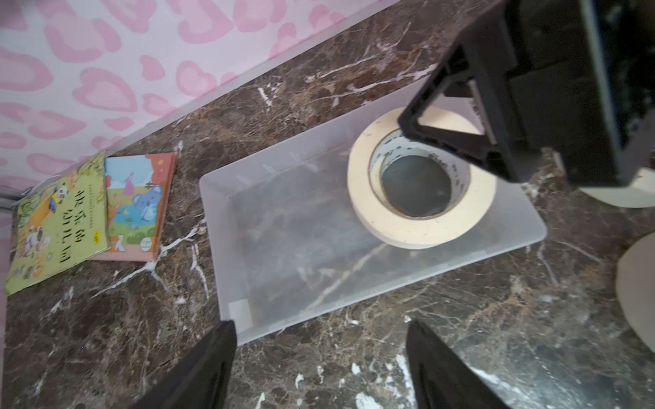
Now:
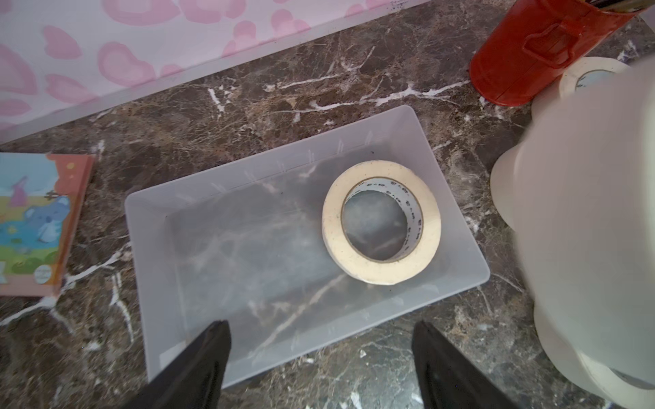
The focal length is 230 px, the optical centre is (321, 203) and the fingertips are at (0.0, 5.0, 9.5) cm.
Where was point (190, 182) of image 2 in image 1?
[245, 163]
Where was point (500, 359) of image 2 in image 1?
[570, 334]
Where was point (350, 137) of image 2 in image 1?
[386, 110]
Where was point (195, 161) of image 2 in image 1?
[250, 150]
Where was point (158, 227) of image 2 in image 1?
[224, 206]
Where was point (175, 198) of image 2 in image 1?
[235, 180]
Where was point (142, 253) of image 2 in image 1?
[214, 226]
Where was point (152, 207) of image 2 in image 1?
[218, 188]
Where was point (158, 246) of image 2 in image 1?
[224, 221]
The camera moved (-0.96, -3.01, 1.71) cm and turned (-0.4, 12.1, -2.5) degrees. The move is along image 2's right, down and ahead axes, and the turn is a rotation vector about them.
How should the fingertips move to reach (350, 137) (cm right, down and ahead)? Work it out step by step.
In image 1: (386, 110)
Lens distortion: small, but non-square pixels can throw off triangulation
Depth by eye ~ 24.8 cm
Right of the camera ~ 3.2 cm
Down from the camera ~ -6.7 cm
From the fingertips = (right, down, depth) - fingertips = (3.2, -6.7, 24.8) - (0.0, 5.0, 9.5) = (3.2, -11.7, 15.3) cm
Would closing now pinch that exact spot? no
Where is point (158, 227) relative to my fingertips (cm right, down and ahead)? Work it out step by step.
In image 1: (224, 206)
Lens distortion: small
With the camera's turn undone = (224, 206) rotated by (0.4, -12.1, 2.5) degrees = (160, 199)
Disparity in y = 199 - 227 = -28 px
Pixels from centre = 199 - 203 = -4 px
Depth = (focal length * move down - pixels from centre * move ahead) / disparity = (230 * (-3.01) - (-4) * 1.71) / (-28) = (-692.3 - (-6.84)) / (-28) = -685.46 / (-28) = 24.5 cm
Right of the camera ~ -17.3 cm
Down from the camera ~ 2.4 cm
From the fingertips = (right, down, depth) - fingertips = (-17.3, 2.4, 24.5) - (0.0, 5.0, 9.5) = (-17.3, -2.6, 15.0) cm
Would closing now pinch that exact spot? no
